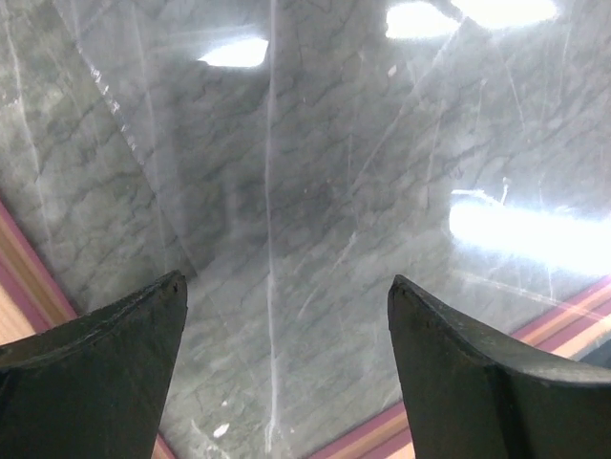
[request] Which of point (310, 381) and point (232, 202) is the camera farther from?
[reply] point (310, 381)
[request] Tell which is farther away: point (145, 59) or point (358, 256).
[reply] point (358, 256)
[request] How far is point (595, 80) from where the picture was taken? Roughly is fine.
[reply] ~20 cm
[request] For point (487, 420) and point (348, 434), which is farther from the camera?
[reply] point (348, 434)
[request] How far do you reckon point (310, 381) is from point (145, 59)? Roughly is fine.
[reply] ~15 cm
